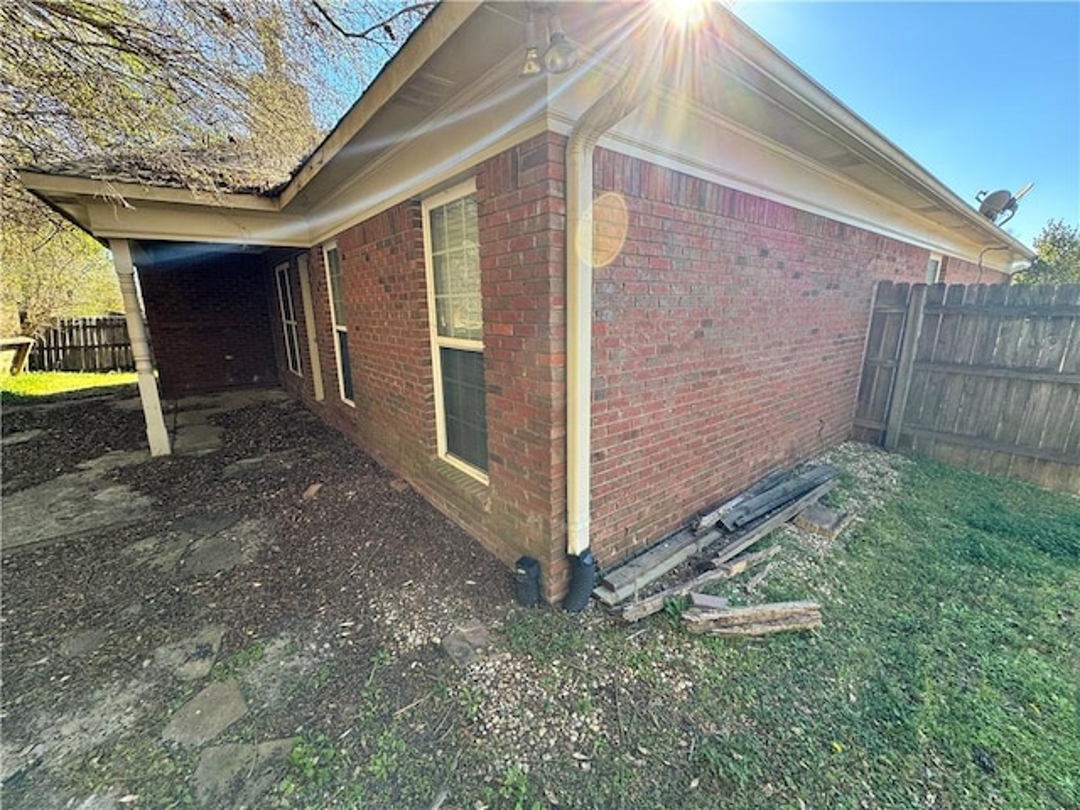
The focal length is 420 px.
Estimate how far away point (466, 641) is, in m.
2.297
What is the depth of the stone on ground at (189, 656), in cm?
225.2
